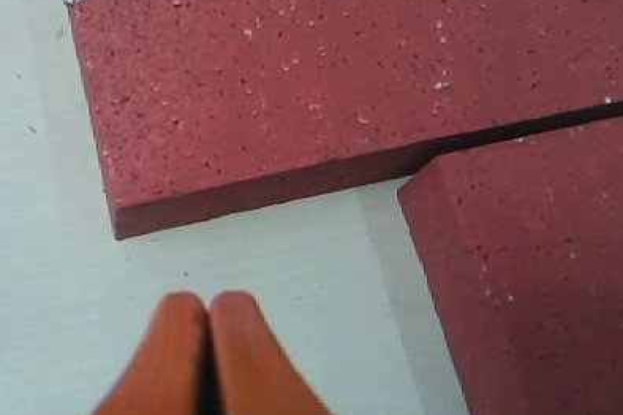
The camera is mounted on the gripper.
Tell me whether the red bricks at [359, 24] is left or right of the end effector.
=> right
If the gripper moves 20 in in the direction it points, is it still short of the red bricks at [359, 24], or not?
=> no
